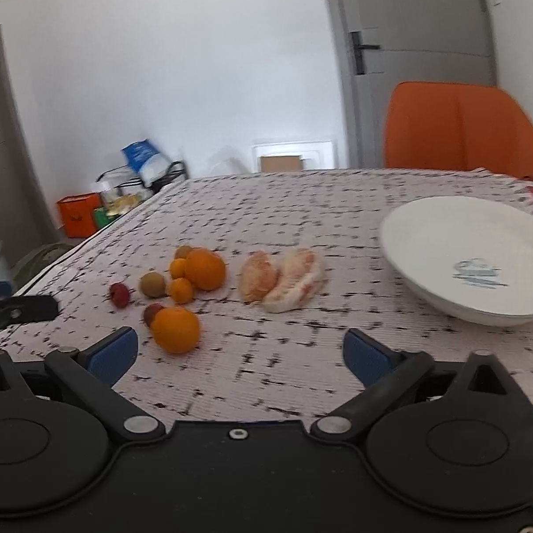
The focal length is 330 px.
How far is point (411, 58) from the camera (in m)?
1.28
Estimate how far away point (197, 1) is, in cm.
147.5
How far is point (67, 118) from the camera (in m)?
2.14
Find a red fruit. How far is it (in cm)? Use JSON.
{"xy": [120, 295], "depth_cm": 31.3}
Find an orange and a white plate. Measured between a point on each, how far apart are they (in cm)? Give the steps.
Orange: pixel (174, 327), depth: about 24.1 cm
White plate: pixel (482, 261), depth: about 26.1 cm
Difference across the image: about 29.3 cm
Depth difference = 26.1 - 24.1 = 2.0 cm
Straight-line distance = sqrt(difference across the image^2 + depth difference^2) = sqrt(29.3^2 + 2.0^2) = 29.4 cm
